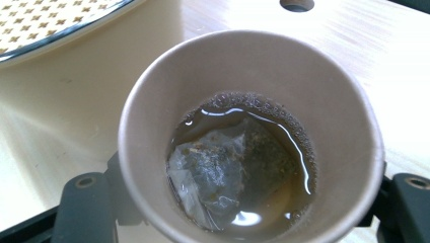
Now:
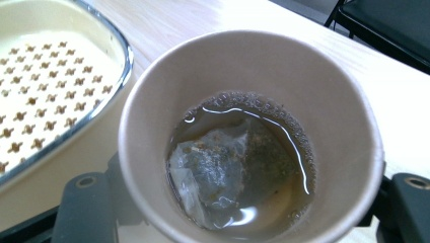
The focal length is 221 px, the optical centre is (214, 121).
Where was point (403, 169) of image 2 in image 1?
[422, 98]
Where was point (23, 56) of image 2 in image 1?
out of view
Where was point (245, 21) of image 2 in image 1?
out of view
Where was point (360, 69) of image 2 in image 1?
[376, 17]
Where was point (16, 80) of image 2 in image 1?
out of view
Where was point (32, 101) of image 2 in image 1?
[87, 10]
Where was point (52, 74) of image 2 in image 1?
out of view
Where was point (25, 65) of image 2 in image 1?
out of view
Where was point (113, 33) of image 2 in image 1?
out of view
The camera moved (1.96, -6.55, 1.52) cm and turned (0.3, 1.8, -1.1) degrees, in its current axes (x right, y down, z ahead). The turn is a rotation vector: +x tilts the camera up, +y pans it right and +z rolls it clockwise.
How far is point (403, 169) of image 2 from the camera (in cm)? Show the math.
In image 1: (422, 98)
Lens distortion: small
With the camera's turn undone = (422, 98) rotated by (-0.3, -1.8, 1.1) degrees = (410, 104)
Shift in y = 104 - 169 = -65 px
Pixels from centre = 104 - 121 = -17 px
Depth = (focal length * move down - pixels from centre * move ahead) / shift = (221 * (-6.55) - (-17) * 1.52) / (-65) = (-1447.55 - (-25.84)) / (-65) = -1421.71 / (-65) = 21.9 cm
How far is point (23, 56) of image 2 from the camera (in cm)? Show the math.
In image 1: out of view, so can't triangulate
Depth by eye: about 15.5 cm
